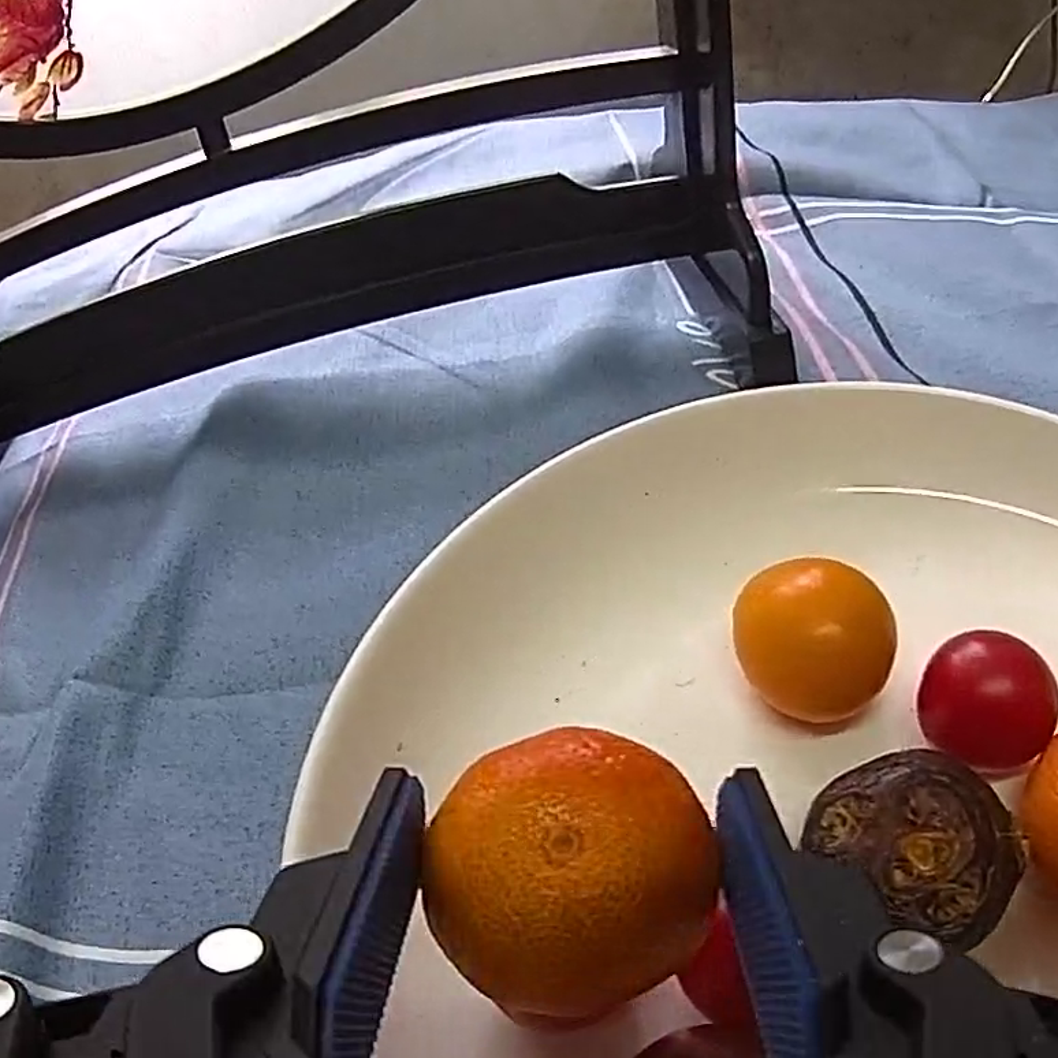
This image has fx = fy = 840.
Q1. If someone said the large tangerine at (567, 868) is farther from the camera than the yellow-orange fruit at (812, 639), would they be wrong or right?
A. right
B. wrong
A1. B.

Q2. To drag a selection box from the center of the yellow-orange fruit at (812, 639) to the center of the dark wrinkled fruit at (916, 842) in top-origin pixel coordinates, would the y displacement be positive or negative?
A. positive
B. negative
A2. A.

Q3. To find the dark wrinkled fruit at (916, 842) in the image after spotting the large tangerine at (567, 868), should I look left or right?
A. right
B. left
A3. A.

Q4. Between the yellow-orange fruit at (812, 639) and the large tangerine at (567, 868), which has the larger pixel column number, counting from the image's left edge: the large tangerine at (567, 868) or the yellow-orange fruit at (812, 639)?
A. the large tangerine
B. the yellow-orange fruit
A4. B.

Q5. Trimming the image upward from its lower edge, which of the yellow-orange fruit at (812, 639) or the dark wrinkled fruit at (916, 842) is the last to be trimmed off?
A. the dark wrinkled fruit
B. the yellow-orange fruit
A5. B.

